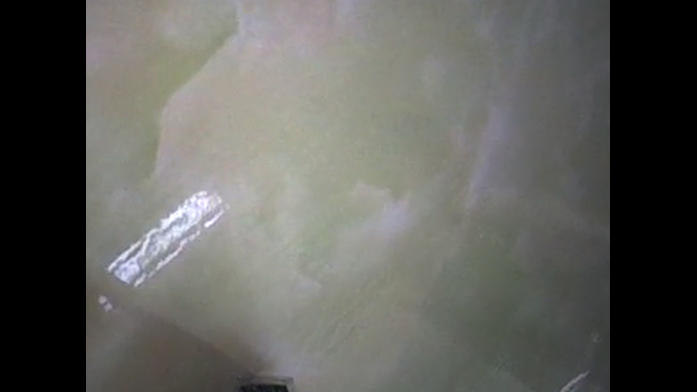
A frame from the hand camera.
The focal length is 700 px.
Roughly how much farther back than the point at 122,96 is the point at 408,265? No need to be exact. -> Roughly 51 millimeters.
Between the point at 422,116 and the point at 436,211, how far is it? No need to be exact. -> Roughly 22 millimeters.
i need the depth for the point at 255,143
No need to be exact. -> 118 millimeters.
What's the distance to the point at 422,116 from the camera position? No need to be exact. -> About 143 millimeters.
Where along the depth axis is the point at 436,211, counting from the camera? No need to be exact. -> Somewhere near 153 millimeters.
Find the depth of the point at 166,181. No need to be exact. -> About 109 millimeters.
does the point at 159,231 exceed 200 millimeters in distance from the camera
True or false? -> False
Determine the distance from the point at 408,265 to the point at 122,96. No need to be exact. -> Somewhere around 75 millimeters.
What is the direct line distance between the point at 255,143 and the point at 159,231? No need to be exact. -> My estimate is 22 millimeters.
